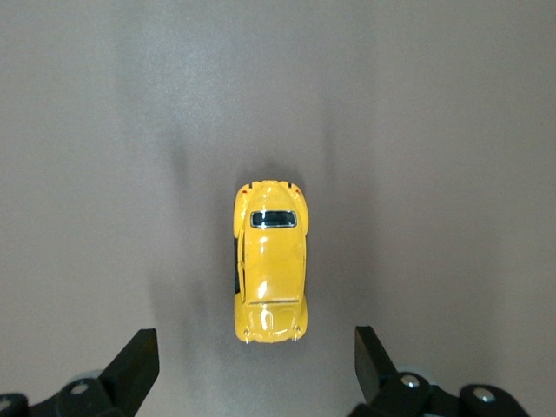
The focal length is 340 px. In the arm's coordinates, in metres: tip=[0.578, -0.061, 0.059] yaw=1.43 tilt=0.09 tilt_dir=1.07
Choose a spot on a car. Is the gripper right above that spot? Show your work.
Car: pixel (270, 261)
Where the gripper would land: (256, 300)
Error right in the image ≈ 0.009 m
Error up in the image ≈ 0.024 m
Image right, in the arm's axes = (cos(yaw), sin(yaw)) = (cos(1.43), sin(1.43)) = (0.140, 0.990)
Image up, in the arm's axes = (-sin(yaw), cos(yaw)) = (-0.990, 0.140)
Move = error right × image right + error up × image up = 0.009 × (0.140, 0.990) + 0.024 × (-0.990, 0.140) = (-0.022, 0.012) m
Target = tip + move = (0.578, -0.061) + (-0.022, 0.012) = (0.556, -0.049) m
Length of the move = √((-0.022)² + 0.012²) = 0.025 m
Lined up (within 0.02 m)? 0.025 ≥ 0.02, so no
